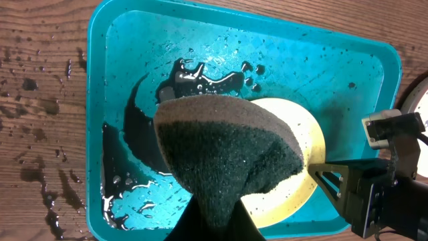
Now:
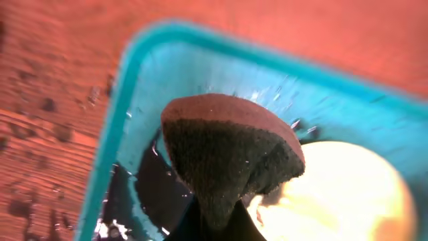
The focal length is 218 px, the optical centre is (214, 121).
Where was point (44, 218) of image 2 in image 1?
[55, 178]
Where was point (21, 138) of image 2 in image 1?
[12, 118]
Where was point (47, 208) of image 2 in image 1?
[55, 170]
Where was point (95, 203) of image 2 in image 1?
[95, 159]
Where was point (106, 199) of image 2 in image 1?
[103, 153]
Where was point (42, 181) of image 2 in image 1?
[44, 150]
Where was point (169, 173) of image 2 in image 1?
[150, 123]
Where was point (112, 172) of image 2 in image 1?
[102, 131]
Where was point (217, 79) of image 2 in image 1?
[173, 36]
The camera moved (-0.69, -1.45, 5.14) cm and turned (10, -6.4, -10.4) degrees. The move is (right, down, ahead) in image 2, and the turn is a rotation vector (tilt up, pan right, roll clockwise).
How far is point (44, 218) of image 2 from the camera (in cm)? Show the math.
Same point in image 1: (55, 178)
Lens distortion: small
With the camera's turn undone = (55, 178) rotated by (-10, 6.4, 10.4) degrees = (72, 187)
Parallax in y = 187 - 218 = -31 px
Pixels from centre = 187 - 121 = 66 px
Depth = (focal length × move down - pixels from centre × move ahead) / parallax = (218 × (-1.45) - 66 × 5.14) / (-31) = (-316.1 - 339.24) / (-31) = -655.34 / (-31) = 21.1 cm
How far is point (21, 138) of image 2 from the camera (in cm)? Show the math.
Same point in image 1: (12, 118)
Lens distortion: small
With the camera's turn undone = (12, 118) rotated by (-10, 6.4, 10.4) degrees = (53, 123)
Parallax in x = 53 - 21 = 32 px
Pixels from centre = 53 - 214 = -161 px
Depth = (focal length × move right - pixels from centre × move ahead) / parallax = (218 × (-0.69) - (-161) × 5.14) / 32 = (-150.42 - (-827.54)) / 32 = 677.12 / 32 = 21.2 cm
